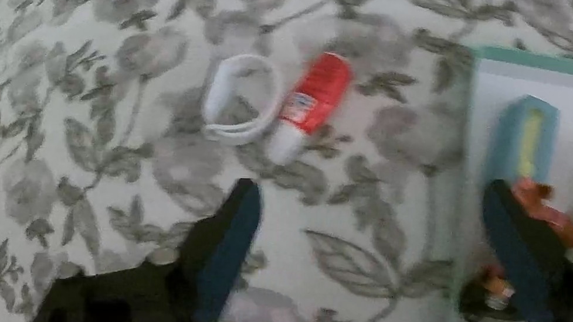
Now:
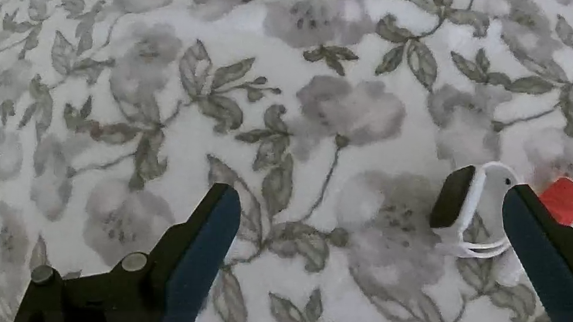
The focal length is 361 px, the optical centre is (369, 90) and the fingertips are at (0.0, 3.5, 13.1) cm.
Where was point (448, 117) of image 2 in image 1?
[222, 35]
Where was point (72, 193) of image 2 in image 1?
out of view
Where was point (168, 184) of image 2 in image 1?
[45, 148]
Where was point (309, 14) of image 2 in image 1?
out of view
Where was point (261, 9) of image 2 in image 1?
[92, 3]
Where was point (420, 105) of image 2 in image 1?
[200, 32]
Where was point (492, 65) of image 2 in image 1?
out of view
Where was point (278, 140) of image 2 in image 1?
[106, 91]
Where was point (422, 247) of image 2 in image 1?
[205, 144]
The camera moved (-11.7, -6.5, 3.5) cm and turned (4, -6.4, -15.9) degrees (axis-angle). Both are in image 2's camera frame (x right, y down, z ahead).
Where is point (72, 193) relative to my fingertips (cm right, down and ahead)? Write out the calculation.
Same point in image 1: out of view, so can't triangulate
Estimated depth ≈ 17.3 cm
Right of the camera ≈ -19.9 cm
Down from the camera ≈ 6.9 cm
From the fingertips = (right, down, depth) − fingertips = (-19.9, 6.9, 17.3) − (0.0, 3.5, 13.1) = (-19.9, 3.4, 4.2) cm
Is that point where the fingertips would close? no
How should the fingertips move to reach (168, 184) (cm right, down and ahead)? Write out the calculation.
Same point in image 1: (45, 148)
Lens distortion: too large to triangulate
Estimated depth ≈ 18.8 cm
Right of the camera ≈ -12.1 cm
Down from the camera ≈ 5.7 cm
From the fingertips = (right, down, depth) − fingertips = (-12.1, 5.7, 18.8) − (0.0, 3.5, 13.1) = (-12.1, 2.2, 5.7) cm
Is that point where the fingertips would close? no
